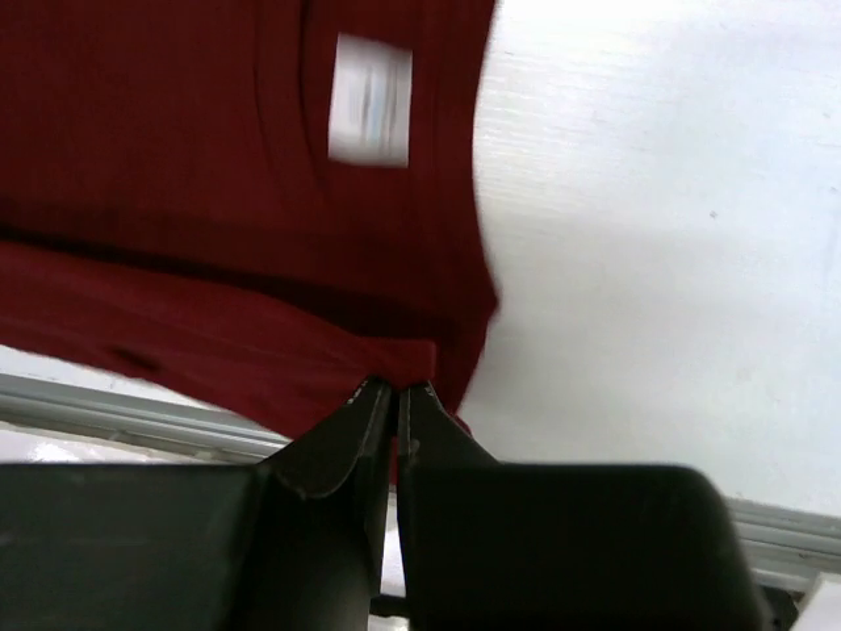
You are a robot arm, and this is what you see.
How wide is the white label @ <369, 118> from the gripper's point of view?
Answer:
0.028 m.
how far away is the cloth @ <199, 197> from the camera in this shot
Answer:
0.201 m.
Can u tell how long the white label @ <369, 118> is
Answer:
0.040 m.
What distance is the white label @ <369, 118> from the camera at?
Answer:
0.182 m.
